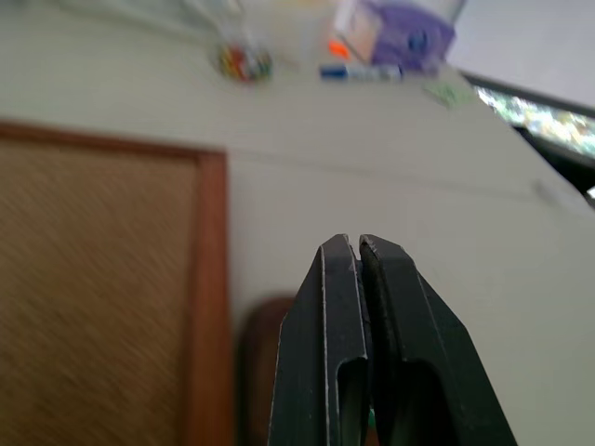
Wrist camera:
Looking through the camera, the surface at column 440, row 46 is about 54 centimeters away.
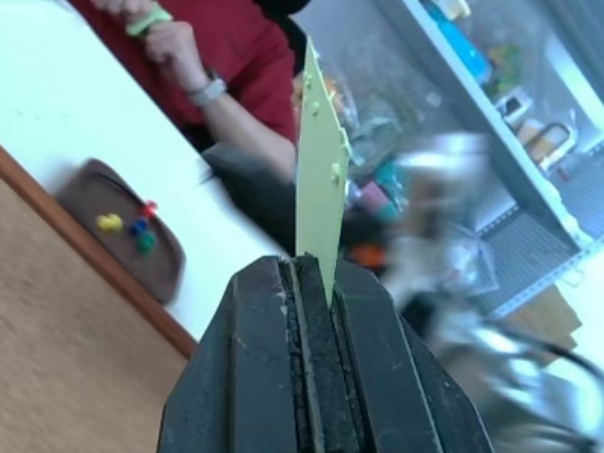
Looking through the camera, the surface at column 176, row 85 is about 91 centimeters away.
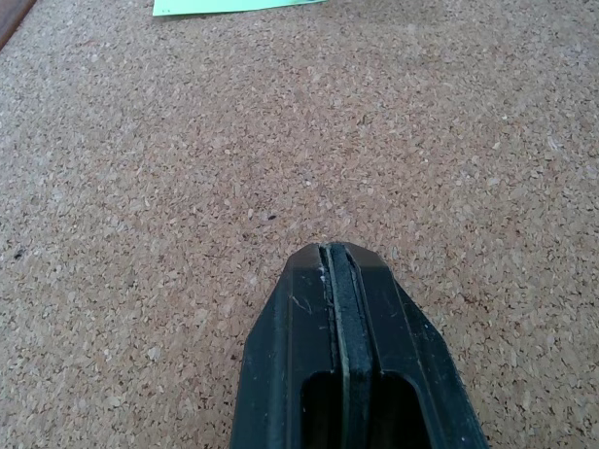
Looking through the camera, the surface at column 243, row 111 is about 14 centimeters away.
